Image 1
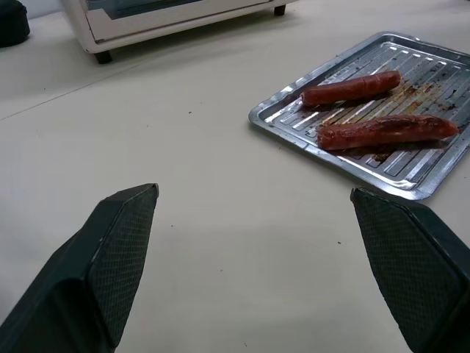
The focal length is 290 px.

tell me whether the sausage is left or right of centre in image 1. Right
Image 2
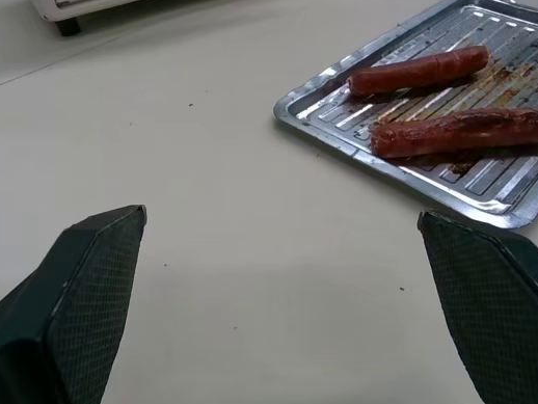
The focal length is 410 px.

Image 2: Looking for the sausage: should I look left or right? Right
